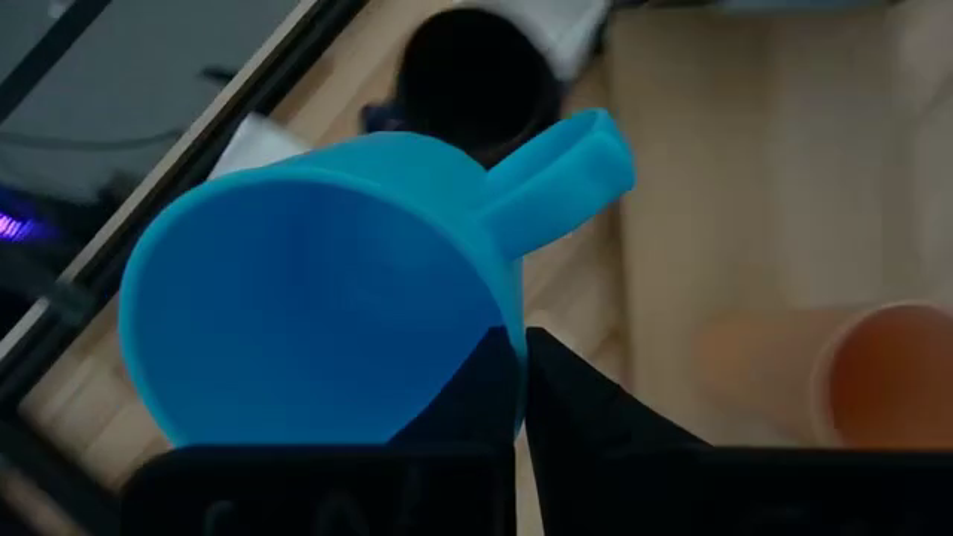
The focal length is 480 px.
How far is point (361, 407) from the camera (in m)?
0.14
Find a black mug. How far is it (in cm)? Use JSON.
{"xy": [478, 96], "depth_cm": 28.8}
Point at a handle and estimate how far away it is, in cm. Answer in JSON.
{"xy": [568, 173], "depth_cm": 9.3}
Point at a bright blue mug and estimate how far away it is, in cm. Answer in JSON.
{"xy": [322, 283], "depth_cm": 14.5}
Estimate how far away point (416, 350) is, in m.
0.15
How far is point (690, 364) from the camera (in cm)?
32.2
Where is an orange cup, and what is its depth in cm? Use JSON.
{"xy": [828, 364], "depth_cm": 19.0}
